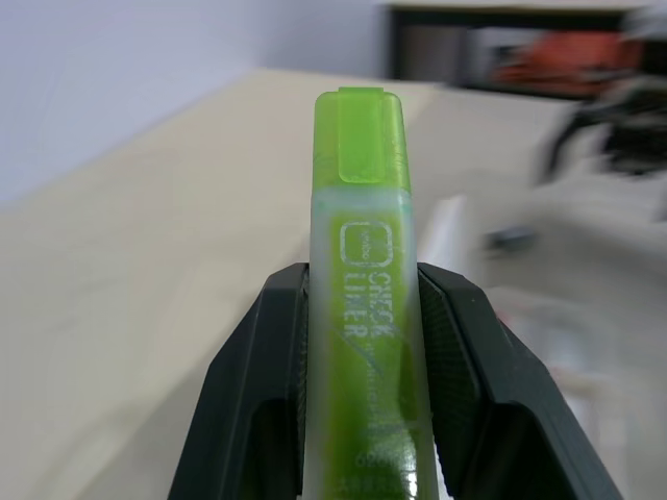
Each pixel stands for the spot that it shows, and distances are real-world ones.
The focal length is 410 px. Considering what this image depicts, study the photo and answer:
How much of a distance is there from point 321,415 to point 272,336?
0.062ft

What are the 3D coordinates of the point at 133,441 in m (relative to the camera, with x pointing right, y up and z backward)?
(-0.128, -0.122, -0.260)

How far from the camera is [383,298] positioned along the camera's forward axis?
8.0 centimetres

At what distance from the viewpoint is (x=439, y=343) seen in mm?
73

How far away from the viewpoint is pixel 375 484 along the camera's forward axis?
0.225 ft

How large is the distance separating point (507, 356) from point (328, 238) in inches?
1.66

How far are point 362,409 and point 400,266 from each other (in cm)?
2.9

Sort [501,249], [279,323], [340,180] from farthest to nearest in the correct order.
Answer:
[501,249] → [340,180] → [279,323]

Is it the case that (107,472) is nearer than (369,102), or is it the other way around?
(369,102)

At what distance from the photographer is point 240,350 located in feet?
0.216

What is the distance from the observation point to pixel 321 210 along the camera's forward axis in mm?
91

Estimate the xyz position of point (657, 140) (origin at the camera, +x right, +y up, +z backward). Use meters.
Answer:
(0.216, 0.075, -0.270)

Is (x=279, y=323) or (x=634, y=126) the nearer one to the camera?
(x=279, y=323)

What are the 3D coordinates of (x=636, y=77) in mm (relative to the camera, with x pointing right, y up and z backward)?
(199, 115, -266)

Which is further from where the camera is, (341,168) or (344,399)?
(341,168)

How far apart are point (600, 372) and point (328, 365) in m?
0.263

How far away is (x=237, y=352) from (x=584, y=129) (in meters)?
0.335

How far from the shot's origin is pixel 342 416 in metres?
0.072

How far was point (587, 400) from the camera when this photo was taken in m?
0.250

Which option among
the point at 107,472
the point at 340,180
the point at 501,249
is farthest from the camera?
the point at 501,249

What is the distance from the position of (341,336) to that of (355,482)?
2.5 cm

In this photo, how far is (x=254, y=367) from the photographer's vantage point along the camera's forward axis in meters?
0.062

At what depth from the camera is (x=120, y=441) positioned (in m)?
0.260
